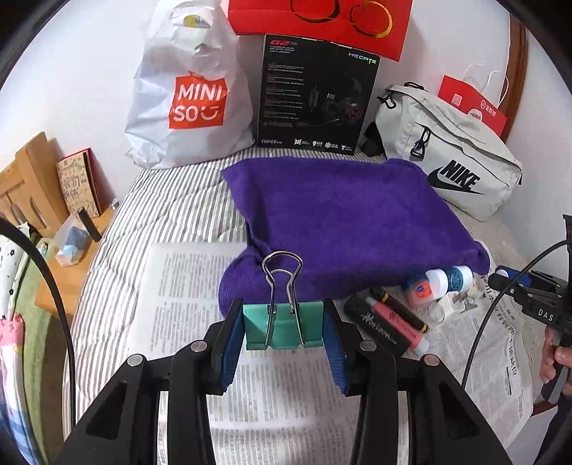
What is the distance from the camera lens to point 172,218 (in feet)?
0.873

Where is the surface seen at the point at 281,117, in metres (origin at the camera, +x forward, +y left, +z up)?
(0.357, 0.002, 0.244)

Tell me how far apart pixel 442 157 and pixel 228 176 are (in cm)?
38.9

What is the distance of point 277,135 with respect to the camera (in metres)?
0.386

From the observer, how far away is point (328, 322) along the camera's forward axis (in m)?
0.097

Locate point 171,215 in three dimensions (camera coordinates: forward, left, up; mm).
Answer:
(269, 151, 46)

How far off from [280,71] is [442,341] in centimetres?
45.5

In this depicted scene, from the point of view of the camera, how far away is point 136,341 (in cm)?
15.9

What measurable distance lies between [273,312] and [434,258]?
20.9 centimetres

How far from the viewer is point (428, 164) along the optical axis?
1.097 ft

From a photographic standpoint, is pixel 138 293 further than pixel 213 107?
No

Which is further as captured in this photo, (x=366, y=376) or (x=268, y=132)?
(x=268, y=132)

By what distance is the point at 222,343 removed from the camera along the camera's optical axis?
0.076 m

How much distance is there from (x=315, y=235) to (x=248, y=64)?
335 millimetres

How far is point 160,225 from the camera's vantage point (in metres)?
0.257

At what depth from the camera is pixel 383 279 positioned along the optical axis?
208 mm

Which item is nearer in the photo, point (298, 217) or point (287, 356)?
point (287, 356)
